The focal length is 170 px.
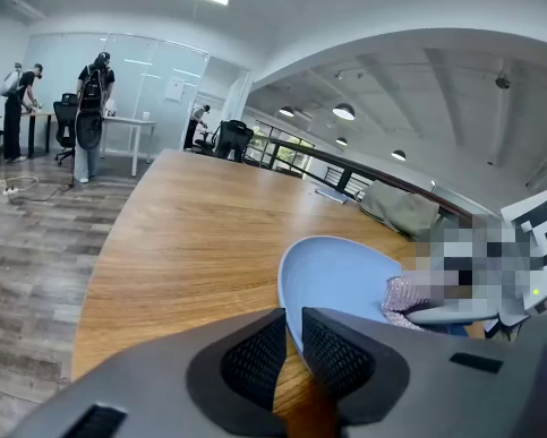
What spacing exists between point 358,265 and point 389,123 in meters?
5.953

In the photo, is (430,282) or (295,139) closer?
(430,282)

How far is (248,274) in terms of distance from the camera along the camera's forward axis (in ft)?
0.597

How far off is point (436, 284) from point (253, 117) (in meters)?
6.301

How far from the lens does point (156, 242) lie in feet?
0.588

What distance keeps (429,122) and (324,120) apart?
337.0 cm

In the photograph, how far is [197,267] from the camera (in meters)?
0.168

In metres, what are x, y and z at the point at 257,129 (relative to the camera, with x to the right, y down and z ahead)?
(-0.594, -3.062, 5.540)

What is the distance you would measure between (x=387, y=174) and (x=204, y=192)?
3.296 ft

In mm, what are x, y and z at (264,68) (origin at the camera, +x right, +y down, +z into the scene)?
(-273, -3039, 2847)

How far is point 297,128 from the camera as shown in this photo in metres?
5.627

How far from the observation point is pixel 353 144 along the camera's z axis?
553.9 centimetres

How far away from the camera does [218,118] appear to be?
4437 millimetres

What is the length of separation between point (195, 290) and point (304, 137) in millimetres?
6280

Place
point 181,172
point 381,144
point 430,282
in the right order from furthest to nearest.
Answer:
point 381,144 > point 181,172 > point 430,282

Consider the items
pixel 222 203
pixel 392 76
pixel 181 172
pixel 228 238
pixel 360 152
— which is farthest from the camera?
pixel 360 152

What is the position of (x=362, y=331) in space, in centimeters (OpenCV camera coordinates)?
(4.2, 5.5, 6.7)

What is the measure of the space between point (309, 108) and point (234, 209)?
21.095ft

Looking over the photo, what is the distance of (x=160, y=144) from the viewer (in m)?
3.035

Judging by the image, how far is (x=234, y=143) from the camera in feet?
7.935

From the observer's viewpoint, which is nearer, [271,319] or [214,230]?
[271,319]

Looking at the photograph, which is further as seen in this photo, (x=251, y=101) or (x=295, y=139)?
(x=295, y=139)

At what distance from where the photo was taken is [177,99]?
2772 mm
